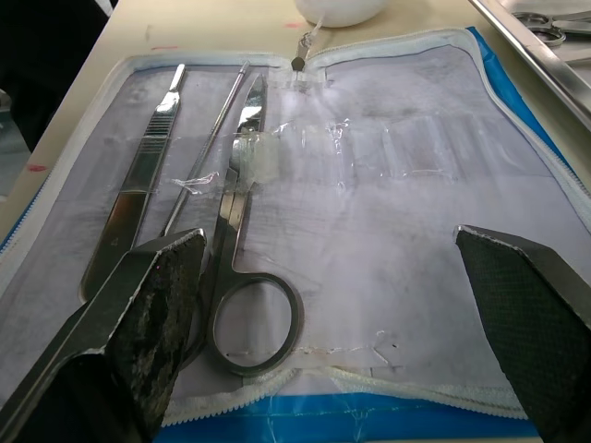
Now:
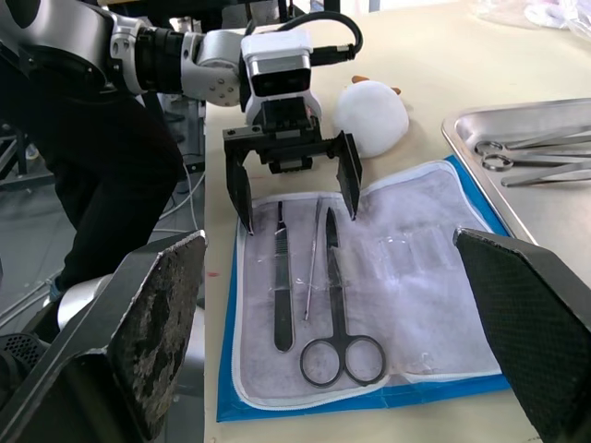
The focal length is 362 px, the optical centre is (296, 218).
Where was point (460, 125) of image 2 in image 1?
out of view
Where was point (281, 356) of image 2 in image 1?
hidden
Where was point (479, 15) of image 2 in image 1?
out of view
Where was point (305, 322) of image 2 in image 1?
hidden
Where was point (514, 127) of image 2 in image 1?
out of view
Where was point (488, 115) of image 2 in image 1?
out of view
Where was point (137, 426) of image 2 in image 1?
on the gripper
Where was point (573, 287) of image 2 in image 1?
on the gripper
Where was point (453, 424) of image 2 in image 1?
out of view
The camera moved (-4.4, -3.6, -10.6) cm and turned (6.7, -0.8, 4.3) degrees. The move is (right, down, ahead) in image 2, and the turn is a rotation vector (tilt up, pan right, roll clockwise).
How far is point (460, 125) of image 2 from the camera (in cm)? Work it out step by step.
Same point in image 1: out of view, so can't triangulate
Estimated depth: about 34.9 cm
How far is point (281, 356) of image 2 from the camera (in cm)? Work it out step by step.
Same point in image 1: hidden, so can't triangulate
Estimated depth: about 19.6 cm
